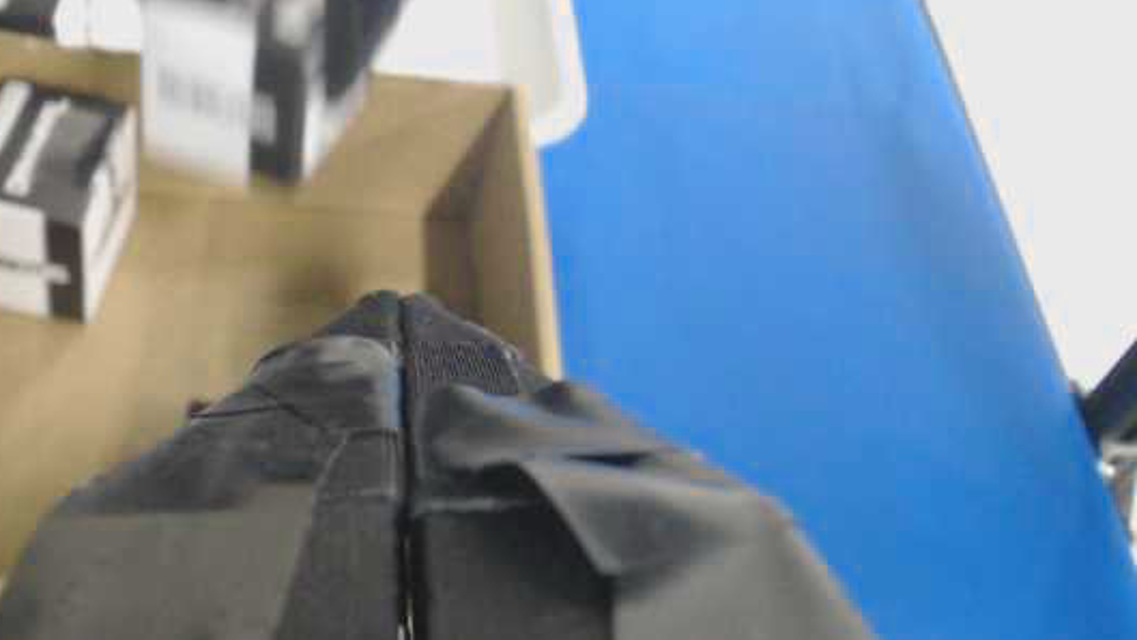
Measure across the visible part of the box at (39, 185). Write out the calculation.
Real size ≈ 7.7 cm
Edge pixels: (12, 309), (60, 91)
Size in the image = √((60 − 12)² + (309 − 91)²) = 223 px
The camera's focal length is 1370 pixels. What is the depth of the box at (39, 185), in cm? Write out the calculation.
Distance = focal length × real size / size in the image = 1370 × 7.7 / 223 = 47.3 cm
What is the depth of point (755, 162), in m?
0.58
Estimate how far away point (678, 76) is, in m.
0.61
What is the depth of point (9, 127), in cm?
45.6
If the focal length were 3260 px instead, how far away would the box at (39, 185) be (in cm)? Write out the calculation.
Distance = focal length × real size / size in the image = 3260 × 7.7 / 223 = 112.6 cm
